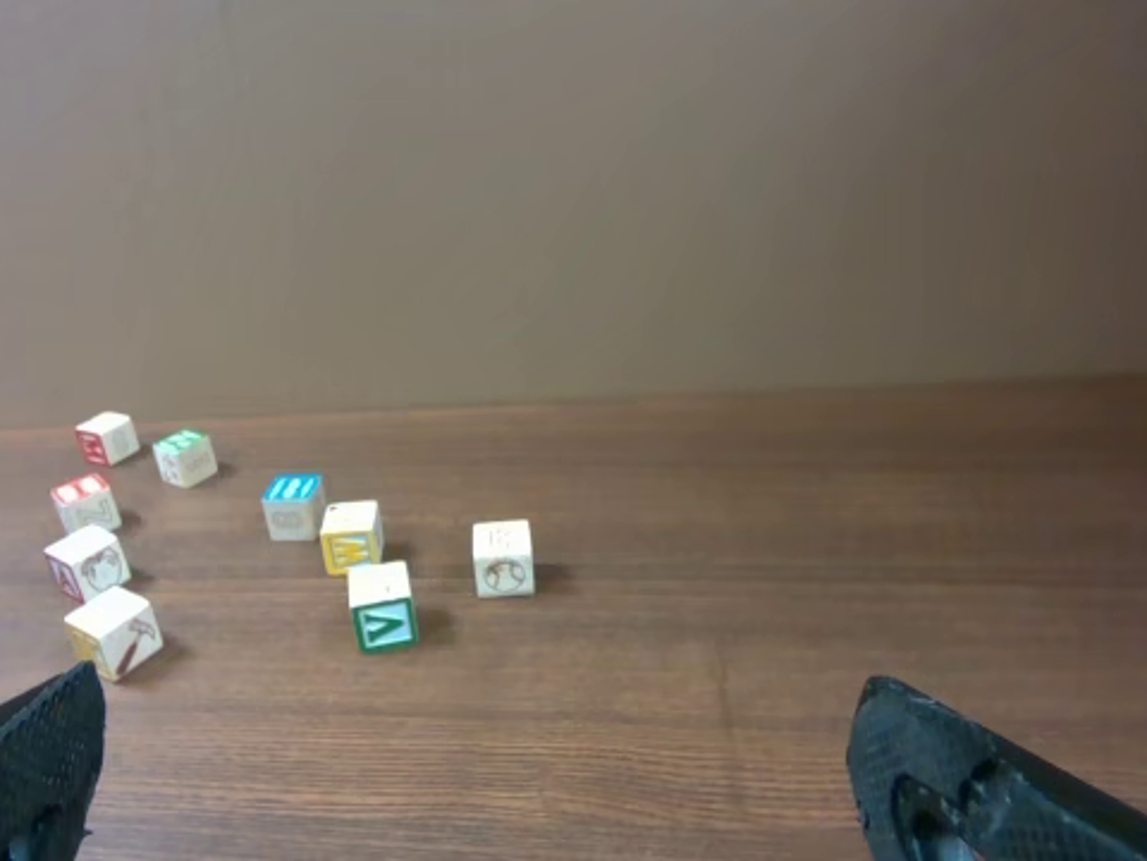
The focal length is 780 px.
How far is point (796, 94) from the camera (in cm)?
51.5
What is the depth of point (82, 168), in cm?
57.8
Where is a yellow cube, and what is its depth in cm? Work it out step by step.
Pixel: (350, 527)
Edge pixels: (321, 541), (380, 535)
Apparent span = sqrt((380 - 321)^2 + (541 - 535)^2) = 59 px
True span ≈ 3.4 cm
Depth = focal length * true span / apparent span = 780 * 3.4 / 59 = 44.9 cm
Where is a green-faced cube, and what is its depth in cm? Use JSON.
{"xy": [185, 453], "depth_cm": 54.8}
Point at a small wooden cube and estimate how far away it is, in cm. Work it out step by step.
Pixel: (111, 625)
Edge pixels: (76, 656), (151, 613)
Apparent span = sqrt((151 - 76)^2 + (656 - 613)^2) = 86 px
True span ≈ 4.0 cm
Depth = focal length * true span / apparent span = 780 * 4.0 / 86 = 36.3 cm
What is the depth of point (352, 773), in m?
0.313
